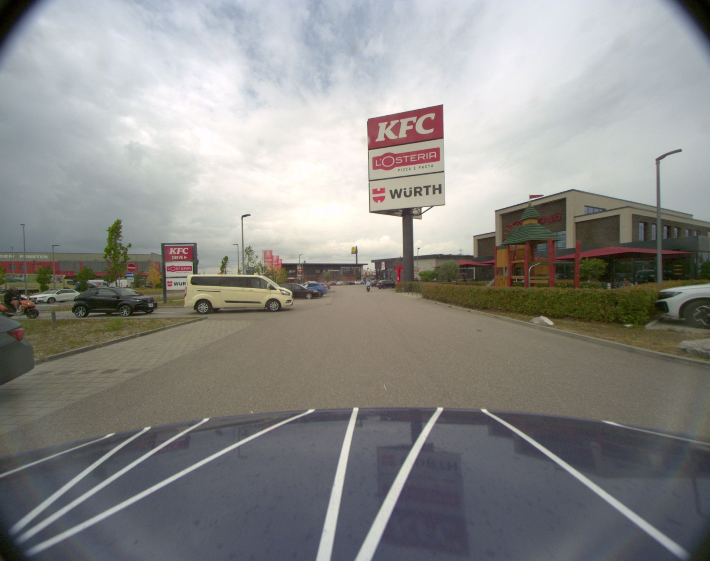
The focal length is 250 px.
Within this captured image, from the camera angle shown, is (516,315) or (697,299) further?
(516,315)

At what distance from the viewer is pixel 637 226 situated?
20.7 meters

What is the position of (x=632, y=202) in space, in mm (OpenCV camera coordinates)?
(30923, -8992, 27924)

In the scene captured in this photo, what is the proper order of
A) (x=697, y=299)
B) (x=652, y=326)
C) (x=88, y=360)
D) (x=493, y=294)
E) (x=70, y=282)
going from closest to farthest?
(x=88, y=360), (x=697, y=299), (x=652, y=326), (x=493, y=294), (x=70, y=282)

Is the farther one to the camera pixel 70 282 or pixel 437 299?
pixel 70 282

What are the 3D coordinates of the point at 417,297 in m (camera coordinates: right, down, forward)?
(5.22, 1.18, 21.41)

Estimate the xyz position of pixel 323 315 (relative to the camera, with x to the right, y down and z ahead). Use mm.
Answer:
(-1589, 1575, 12116)

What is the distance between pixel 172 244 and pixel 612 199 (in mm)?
41390

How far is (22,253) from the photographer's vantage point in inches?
2872

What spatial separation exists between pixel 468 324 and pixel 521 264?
6.31 metres

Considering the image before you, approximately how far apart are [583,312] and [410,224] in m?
21.9

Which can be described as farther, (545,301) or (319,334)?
(545,301)

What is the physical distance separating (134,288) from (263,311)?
6908 cm

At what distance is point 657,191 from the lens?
9458mm

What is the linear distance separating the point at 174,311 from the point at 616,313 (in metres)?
20.1

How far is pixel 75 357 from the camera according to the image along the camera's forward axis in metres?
5.72

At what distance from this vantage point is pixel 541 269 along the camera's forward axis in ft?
42.3

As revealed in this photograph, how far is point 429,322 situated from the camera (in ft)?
30.1

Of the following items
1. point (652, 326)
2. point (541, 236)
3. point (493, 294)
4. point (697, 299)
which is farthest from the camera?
point (541, 236)

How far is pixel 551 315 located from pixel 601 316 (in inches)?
48.5

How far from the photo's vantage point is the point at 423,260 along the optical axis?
48.6m

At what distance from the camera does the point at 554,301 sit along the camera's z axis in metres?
8.47

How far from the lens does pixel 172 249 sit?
1790 cm
